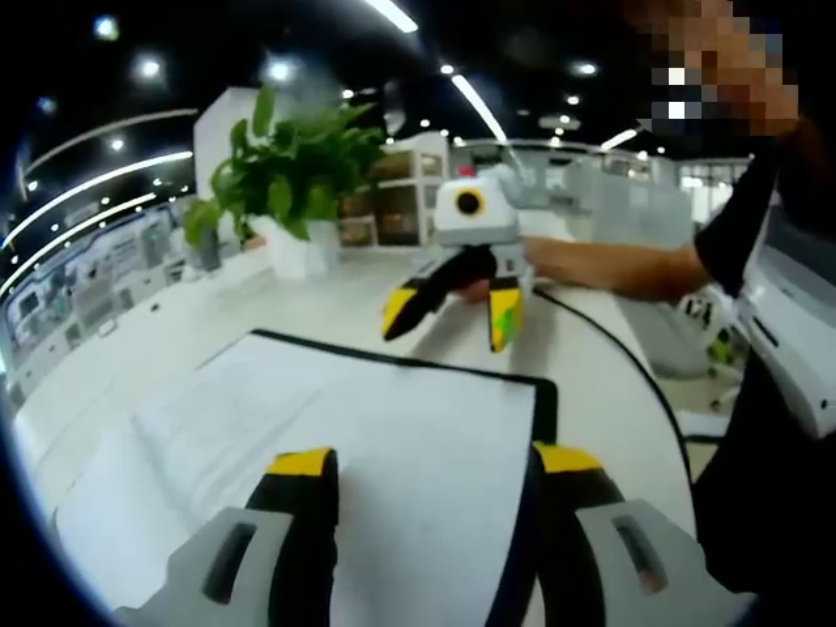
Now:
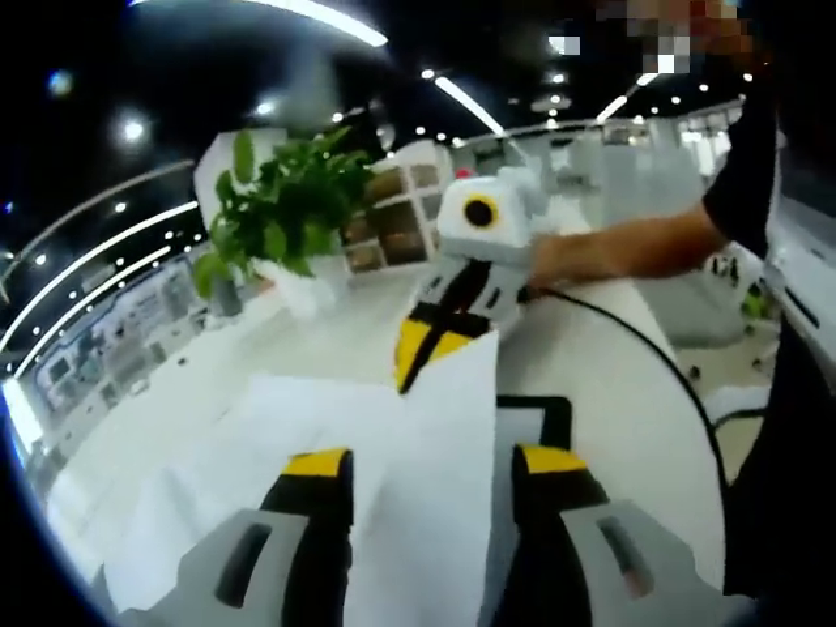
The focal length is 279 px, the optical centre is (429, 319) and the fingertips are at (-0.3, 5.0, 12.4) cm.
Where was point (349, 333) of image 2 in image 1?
[336, 301]
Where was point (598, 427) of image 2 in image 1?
[577, 416]
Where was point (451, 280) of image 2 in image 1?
[443, 263]
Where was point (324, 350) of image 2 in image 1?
[310, 313]
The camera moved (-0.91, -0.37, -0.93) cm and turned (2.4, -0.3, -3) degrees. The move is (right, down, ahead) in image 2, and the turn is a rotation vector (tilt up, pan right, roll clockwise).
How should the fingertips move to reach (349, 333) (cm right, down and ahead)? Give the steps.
In image 1: (336, 301)
Lens distortion: too large to triangulate
Depth by eye ≈ 30.4 cm
Right of the camera ≈ -8.9 cm
Down from the camera ≈ 1.6 cm
From the fingertips = (right, down, depth) − fingertips = (-8.9, 1.6, 30.4) − (-0.3, 5.0, 12.4) = (-8.6, -3.4, 18.0) cm
Between the fingers? no
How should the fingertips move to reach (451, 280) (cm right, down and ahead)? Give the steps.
In image 1: (443, 263)
Lens distortion: small
Without the rotation = (443, 263) rotated by (-2.4, 0.3, 3) degrees = (447, 276)
Disparity in x = 447 − 451 = -4 px, too small to triangulate
Depth by eye ≈ 24.0 cm
Right of the camera = (x − centre x) × depth / focal length = (451 − 429) × 24.0 / 279 = 1.9 cm
Down from the camera = (y − centre y) × depth / focal length = (280 − 319) × 24.0 / 279 = -3.4 cm
From the fingertips = (right, down, depth) − fingertips = (1.9, -3.4, 24.0) − (-0.3, 5.0, 12.4) = (2.2, -8.4, 11.6) cm
Between the fingers? no
